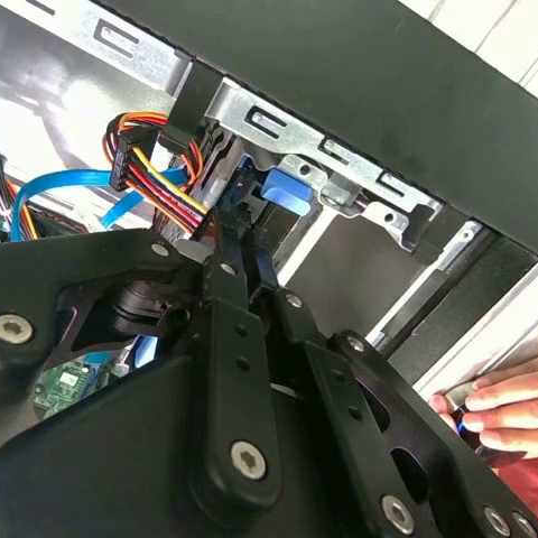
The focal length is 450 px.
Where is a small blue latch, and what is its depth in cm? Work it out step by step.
Position in the image: (286, 191)
Endpoints: (266, 181), (309, 203)
Span in the image = sqrt((309 - 266)^2 + (203 - 181)^2) = 48 px
Physical span ≈ 1.6 cm
Depth = focal length * physical span / span in the image = 450 * 1.6 / 48 = 15.0 cm
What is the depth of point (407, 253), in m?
0.18
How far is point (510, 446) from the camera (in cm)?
36.2
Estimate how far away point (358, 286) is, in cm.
21.5
